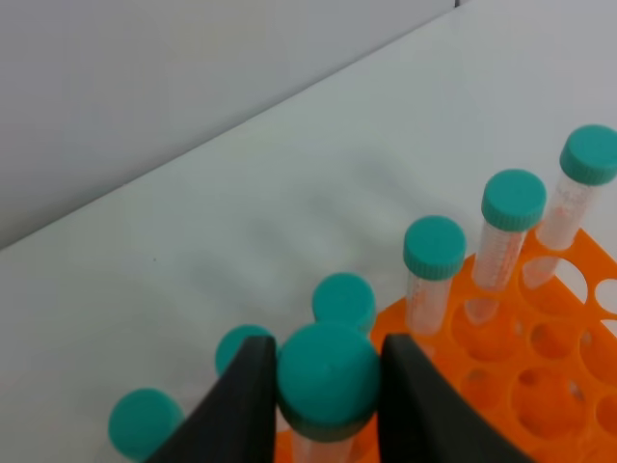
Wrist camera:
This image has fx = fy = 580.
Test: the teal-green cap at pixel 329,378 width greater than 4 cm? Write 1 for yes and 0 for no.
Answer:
0
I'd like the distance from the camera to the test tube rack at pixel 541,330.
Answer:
Maybe 25.3 cm.
